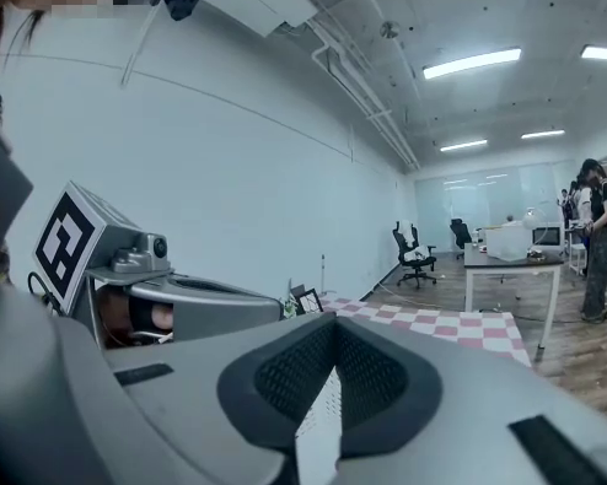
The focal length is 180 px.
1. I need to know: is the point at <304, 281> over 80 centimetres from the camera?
yes
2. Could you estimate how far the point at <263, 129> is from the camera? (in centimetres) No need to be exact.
132 centimetres
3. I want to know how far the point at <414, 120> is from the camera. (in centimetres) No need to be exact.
333 centimetres
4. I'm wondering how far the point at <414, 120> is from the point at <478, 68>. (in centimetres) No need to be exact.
202 centimetres
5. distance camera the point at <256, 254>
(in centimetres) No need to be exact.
134 centimetres
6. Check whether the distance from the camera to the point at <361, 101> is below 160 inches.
yes
